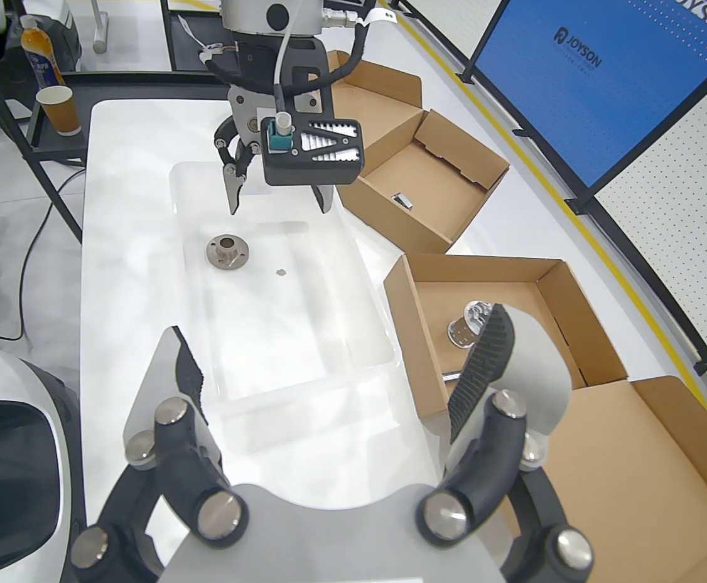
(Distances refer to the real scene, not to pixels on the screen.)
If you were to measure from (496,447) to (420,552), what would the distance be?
2.9 centimetres

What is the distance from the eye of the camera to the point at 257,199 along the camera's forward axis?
455mm

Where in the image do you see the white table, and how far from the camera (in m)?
[124, 215], 0.382 m

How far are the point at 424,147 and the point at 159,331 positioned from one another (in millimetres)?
644

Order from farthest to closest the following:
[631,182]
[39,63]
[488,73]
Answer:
1. [488,73]
2. [631,182]
3. [39,63]

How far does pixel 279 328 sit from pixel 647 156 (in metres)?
1.981

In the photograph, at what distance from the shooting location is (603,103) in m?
1.403

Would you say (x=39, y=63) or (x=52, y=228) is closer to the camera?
(x=39, y=63)

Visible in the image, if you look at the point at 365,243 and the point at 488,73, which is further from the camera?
the point at 488,73

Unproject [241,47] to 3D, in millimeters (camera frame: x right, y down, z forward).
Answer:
(-84, -182, 214)

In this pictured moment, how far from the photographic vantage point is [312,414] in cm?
33.4

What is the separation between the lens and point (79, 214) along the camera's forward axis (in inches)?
39.93

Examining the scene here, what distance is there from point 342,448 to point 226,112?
0.596 meters

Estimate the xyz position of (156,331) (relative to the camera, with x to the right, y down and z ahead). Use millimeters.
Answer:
(-220, 46, 329)

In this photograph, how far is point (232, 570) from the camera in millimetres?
49

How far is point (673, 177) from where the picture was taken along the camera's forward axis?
131.9cm

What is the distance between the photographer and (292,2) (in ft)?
0.622

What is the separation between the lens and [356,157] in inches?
7.85
